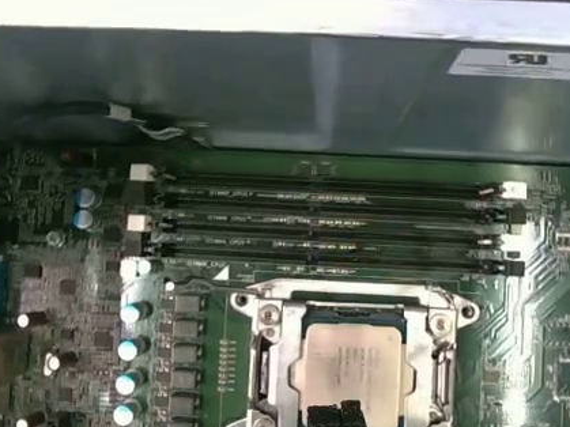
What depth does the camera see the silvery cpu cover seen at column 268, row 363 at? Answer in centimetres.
22.0 cm from the camera.
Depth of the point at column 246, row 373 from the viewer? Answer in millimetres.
It's roughly 224 mm from the lens.
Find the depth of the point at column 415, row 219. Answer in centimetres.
The depth is 22.3 cm.
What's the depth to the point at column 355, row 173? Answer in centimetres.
22.6 cm, roughly.
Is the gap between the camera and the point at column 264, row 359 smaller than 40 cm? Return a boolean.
true
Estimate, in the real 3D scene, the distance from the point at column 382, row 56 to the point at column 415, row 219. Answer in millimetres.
Looks like 115 mm.
